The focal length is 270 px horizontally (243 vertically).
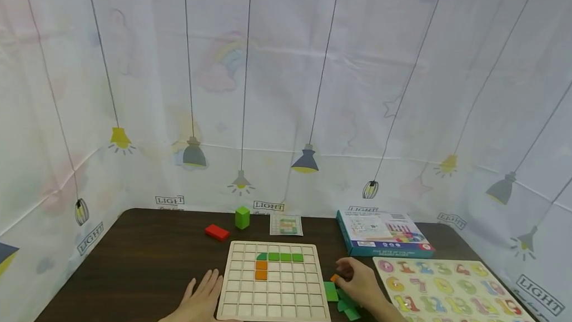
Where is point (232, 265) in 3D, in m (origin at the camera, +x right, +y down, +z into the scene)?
(-0.127, 0.275, 0.650)

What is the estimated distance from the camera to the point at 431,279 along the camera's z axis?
2.142ft

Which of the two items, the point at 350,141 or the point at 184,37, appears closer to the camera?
the point at 184,37

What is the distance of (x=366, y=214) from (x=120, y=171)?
725 millimetres

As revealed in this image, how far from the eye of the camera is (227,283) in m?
0.602

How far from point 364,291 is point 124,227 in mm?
644

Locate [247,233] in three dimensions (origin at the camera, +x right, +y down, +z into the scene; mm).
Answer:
(-109, 224, 766)

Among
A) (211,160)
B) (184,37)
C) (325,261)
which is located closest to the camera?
(184,37)

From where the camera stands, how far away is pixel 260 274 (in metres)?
0.628

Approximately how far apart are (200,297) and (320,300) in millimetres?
248

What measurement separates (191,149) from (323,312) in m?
0.533

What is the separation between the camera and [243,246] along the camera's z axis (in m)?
0.714

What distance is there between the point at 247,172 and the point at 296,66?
334 millimetres

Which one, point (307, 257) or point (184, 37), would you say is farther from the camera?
point (307, 257)

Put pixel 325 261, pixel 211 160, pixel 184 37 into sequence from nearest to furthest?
pixel 184 37
pixel 325 261
pixel 211 160

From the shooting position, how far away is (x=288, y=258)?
67.7cm

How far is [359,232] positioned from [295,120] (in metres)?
0.382

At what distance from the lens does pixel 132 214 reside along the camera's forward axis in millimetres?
821

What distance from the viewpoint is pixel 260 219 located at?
83.2 centimetres

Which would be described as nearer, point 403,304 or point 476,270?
point 403,304

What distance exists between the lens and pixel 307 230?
0.793 m

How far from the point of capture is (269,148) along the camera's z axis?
0.714m

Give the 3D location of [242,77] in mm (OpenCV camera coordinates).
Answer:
(-99, -212, 623)
